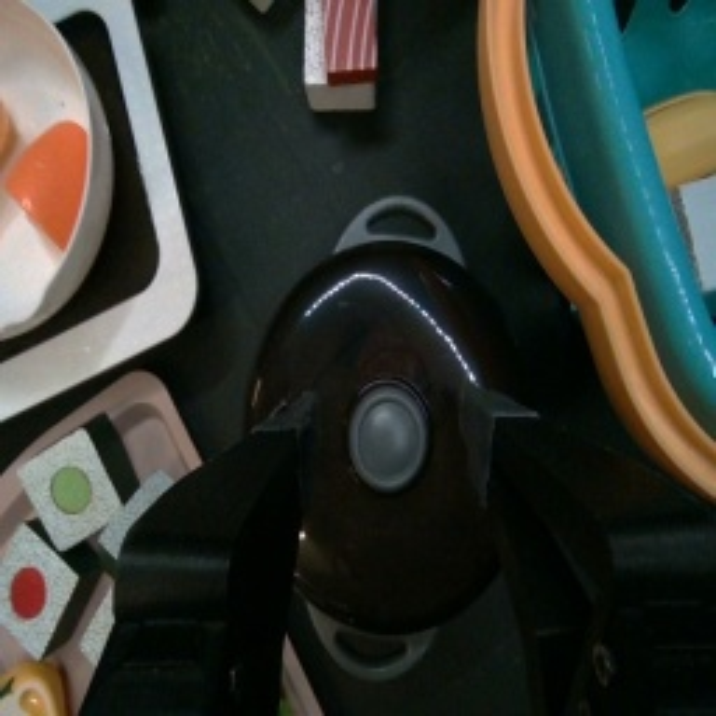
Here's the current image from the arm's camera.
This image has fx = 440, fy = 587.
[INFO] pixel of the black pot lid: (390, 351)
